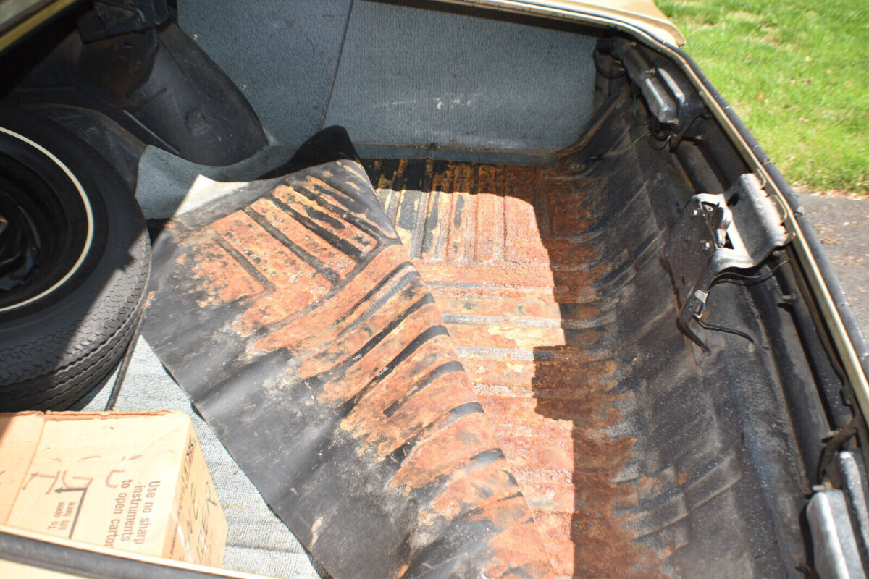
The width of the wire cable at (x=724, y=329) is 6 mm.
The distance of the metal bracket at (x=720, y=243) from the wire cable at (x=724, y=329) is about 127 mm.
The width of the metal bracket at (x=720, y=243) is 124 mm.
